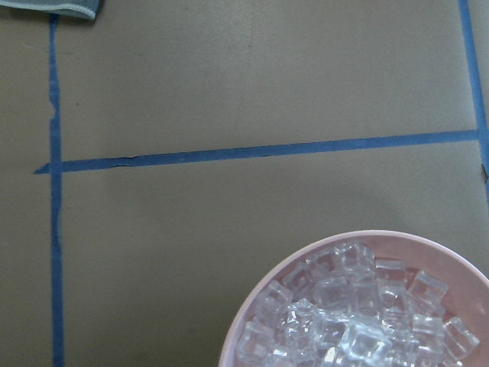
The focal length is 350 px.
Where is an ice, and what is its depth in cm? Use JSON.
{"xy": [272, 301], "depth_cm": 27.3}
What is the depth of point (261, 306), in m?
0.271
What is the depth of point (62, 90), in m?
0.330
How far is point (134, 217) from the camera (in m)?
0.321
